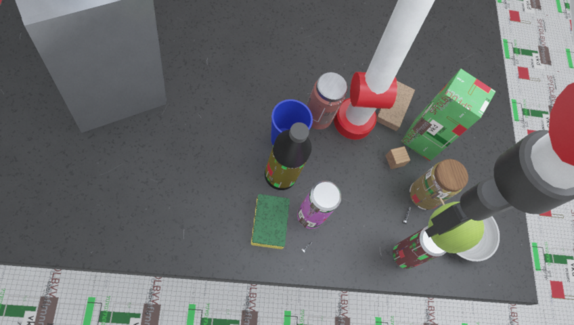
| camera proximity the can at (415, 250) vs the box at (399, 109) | The can |
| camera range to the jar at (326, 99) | 89 cm |
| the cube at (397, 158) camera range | 98 cm |
